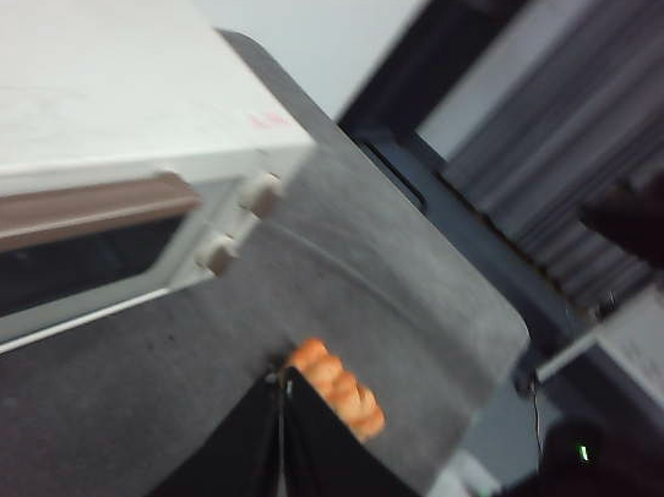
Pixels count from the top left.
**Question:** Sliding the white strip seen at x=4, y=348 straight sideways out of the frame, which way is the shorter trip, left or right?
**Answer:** left

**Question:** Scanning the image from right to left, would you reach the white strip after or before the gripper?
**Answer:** after

